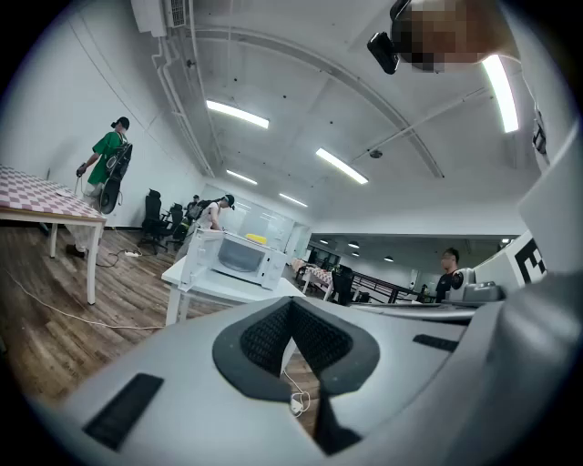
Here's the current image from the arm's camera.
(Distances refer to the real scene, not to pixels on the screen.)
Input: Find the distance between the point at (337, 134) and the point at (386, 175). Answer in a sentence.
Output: The point at (337, 134) and the point at (386, 175) sit about 170.5 cm from each other.
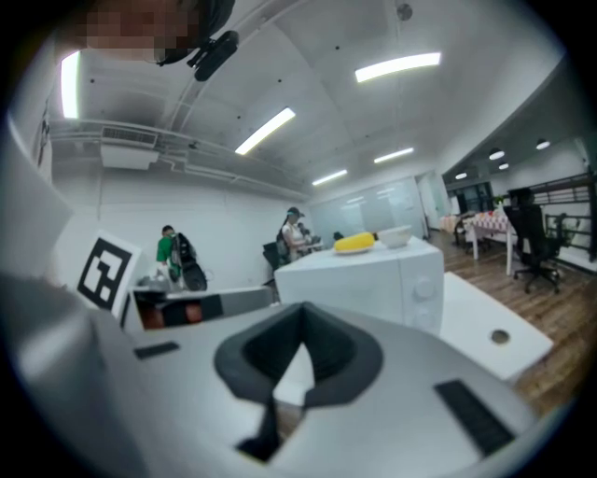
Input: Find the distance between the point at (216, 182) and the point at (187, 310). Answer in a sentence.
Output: The point at (216, 182) and the point at (187, 310) sit about 381.7 cm from each other.
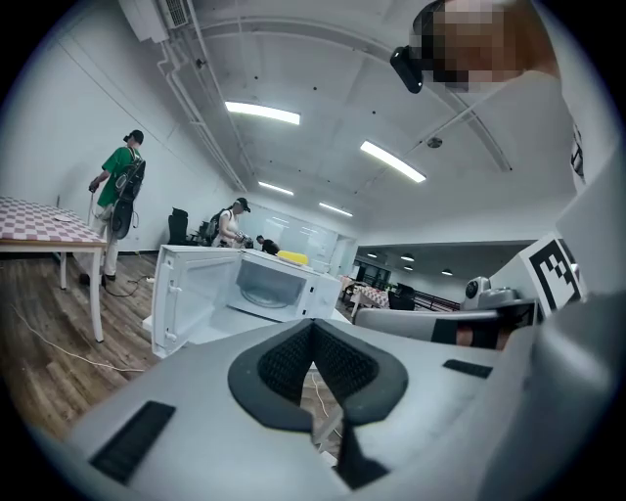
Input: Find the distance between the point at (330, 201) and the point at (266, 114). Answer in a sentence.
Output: The point at (330, 201) and the point at (266, 114) sit about 425.3 cm from each other.
